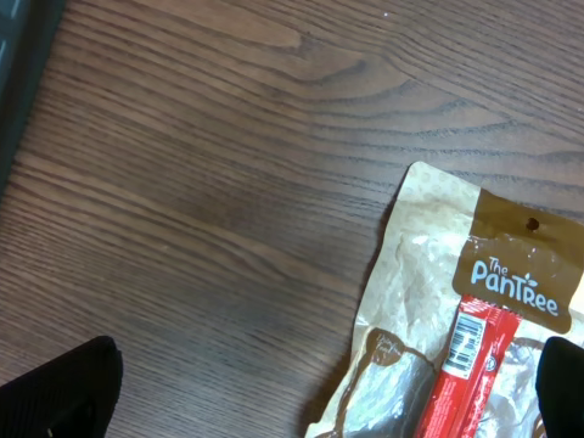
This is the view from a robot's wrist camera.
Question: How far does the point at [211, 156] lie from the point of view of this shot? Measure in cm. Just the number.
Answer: 23.7

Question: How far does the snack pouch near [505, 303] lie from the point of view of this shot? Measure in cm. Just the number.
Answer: 20.4

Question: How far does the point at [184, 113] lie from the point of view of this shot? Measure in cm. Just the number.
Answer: 23.6

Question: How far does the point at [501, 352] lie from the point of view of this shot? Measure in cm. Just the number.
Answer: 20.1

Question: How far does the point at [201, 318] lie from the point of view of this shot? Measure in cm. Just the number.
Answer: 24.5

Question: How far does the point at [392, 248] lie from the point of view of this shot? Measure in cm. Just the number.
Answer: 22.7

